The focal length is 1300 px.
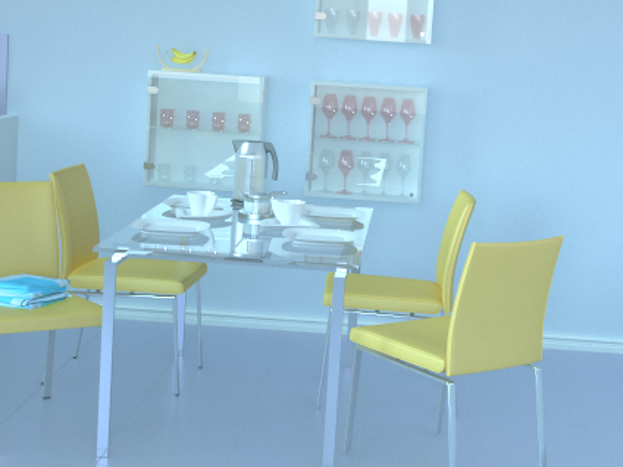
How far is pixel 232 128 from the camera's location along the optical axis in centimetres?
506

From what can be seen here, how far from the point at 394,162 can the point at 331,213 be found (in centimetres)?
65

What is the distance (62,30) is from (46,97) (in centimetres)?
28

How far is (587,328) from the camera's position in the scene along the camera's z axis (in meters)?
5.22

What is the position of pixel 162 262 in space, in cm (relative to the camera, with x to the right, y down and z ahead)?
(-52, 10, 459)

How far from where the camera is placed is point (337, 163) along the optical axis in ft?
16.6

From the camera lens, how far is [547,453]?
12.9ft

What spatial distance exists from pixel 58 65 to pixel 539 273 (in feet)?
8.12

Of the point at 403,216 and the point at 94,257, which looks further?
the point at 403,216

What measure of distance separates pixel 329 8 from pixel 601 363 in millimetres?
1733

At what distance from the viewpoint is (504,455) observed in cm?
388

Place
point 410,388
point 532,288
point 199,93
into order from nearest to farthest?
1. point 532,288
2. point 410,388
3. point 199,93

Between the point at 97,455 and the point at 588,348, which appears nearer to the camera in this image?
the point at 97,455

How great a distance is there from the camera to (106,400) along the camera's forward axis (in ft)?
12.1

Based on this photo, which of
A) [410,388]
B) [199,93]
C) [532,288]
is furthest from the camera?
[199,93]

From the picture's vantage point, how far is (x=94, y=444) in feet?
12.5

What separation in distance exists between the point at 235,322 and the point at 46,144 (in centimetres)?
104

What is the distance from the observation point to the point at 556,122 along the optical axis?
16.8 ft

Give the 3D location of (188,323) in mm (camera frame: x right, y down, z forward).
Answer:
(-494, 364, 5344)

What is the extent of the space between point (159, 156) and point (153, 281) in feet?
3.10

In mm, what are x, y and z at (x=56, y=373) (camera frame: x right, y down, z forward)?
(-864, 475, 4519)

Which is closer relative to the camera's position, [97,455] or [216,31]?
[97,455]

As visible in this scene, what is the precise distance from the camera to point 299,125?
17.1 ft
